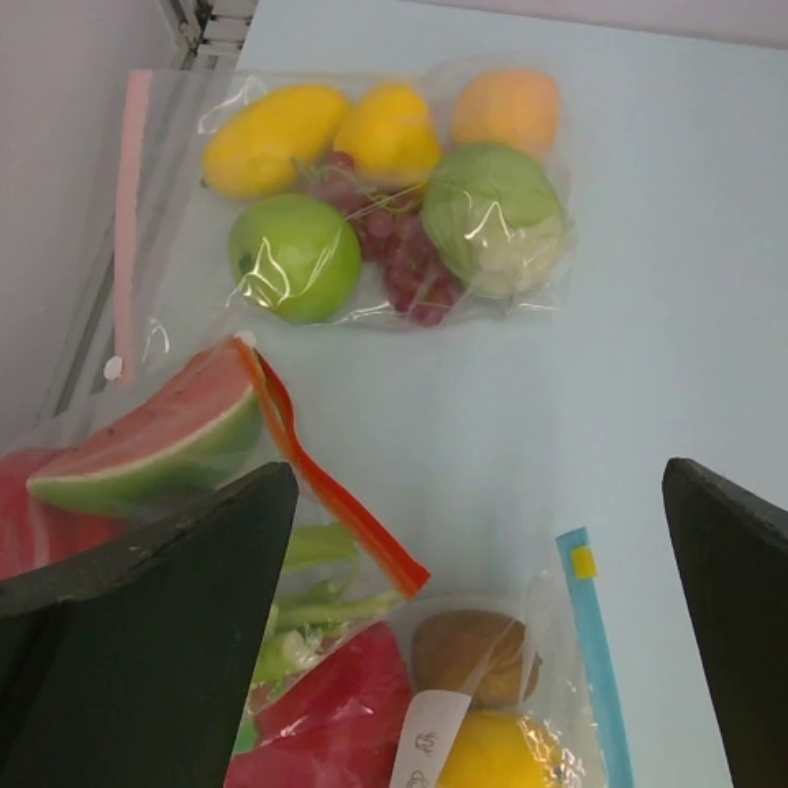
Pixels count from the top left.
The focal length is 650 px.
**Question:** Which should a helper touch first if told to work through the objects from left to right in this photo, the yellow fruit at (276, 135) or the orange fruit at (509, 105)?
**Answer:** the yellow fruit

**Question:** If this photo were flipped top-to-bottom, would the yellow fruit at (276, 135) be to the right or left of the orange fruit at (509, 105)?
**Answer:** left

